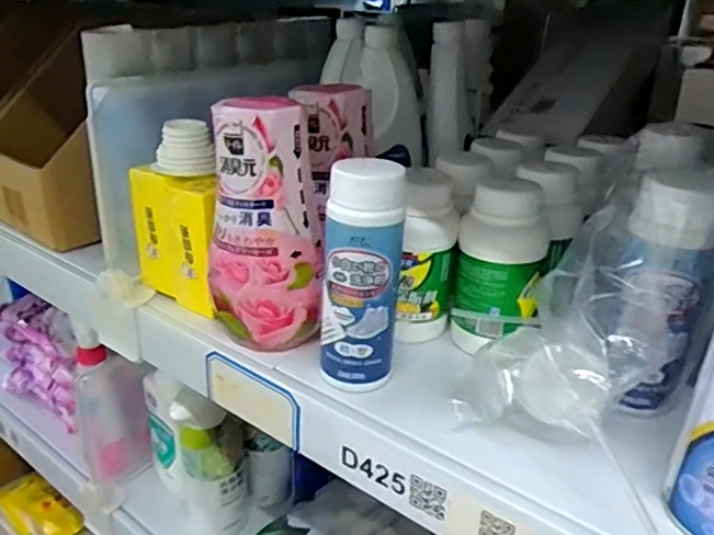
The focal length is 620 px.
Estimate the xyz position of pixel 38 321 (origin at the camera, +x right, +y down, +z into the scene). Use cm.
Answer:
(-43.5, 7.4, 82.5)

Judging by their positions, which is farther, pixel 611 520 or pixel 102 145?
pixel 102 145

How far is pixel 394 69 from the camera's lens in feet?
1.843

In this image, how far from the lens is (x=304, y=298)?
1.392 ft

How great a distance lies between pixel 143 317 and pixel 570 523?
363mm

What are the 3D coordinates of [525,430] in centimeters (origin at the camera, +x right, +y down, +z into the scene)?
(10.1, 9.8, 37.6)

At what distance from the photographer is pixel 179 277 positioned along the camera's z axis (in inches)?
19.71

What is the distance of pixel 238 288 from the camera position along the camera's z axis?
42.8cm

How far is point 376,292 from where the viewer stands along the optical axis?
38.1 cm

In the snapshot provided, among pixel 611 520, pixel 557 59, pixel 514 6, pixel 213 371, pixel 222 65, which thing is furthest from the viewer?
pixel 514 6

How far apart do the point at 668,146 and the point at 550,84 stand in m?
0.254

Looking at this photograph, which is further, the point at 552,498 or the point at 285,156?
the point at 285,156

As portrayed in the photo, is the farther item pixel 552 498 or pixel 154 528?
pixel 154 528

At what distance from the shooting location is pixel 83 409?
27.21 inches

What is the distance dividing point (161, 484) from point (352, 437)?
41.3 centimetres

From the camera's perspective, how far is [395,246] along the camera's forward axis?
1.246ft

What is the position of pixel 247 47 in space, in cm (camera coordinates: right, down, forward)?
(-11.5, -23.1, 64.5)

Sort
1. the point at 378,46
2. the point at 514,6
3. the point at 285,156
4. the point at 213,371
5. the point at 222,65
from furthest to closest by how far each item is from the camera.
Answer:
the point at 514,6, the point at 222,65, the point at 378,46, the point at 213,371, the point at 285,156

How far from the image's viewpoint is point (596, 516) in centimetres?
33.3

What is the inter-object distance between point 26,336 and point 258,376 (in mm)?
550

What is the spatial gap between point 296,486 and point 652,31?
669mm

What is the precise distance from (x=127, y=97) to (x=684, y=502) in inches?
18.25

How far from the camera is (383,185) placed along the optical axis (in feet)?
1.183
